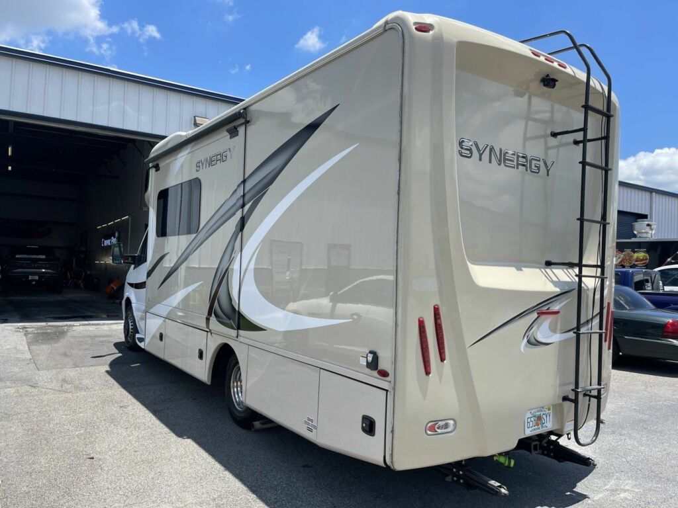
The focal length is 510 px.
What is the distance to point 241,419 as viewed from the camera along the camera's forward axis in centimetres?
481

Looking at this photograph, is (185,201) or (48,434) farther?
(185,201)

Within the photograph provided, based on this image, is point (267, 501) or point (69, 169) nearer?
point (267, 501)

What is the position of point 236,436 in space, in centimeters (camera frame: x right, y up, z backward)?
(-94, -167, -468)

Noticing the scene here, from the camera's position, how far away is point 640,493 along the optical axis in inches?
147

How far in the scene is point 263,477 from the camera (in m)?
3.82

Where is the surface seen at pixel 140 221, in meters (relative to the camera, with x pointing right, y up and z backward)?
(-7.51, 1.21, -19.31)

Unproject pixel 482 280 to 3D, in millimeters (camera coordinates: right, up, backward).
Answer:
(891, -163, -3180)

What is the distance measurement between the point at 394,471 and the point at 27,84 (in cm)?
1146

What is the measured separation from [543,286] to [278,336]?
6.49 ft

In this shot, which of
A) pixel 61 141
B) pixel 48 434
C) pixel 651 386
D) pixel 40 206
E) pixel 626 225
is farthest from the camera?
pixel 40 206

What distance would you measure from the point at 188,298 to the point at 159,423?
134cm

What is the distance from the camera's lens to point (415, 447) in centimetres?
293

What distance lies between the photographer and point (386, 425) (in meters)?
2.95

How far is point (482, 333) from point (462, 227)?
0.67 metres

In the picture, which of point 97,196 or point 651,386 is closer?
point 651,386

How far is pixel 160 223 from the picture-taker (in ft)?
22.2

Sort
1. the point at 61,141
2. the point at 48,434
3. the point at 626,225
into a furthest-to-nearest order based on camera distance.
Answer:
the point at 626,225
the point at 61,141
the point at 48,434

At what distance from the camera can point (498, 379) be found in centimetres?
324

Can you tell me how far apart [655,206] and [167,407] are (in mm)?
26709

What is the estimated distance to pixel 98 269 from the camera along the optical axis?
25.2m

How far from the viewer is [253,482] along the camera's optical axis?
3.74m

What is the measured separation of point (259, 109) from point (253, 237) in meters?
1.14
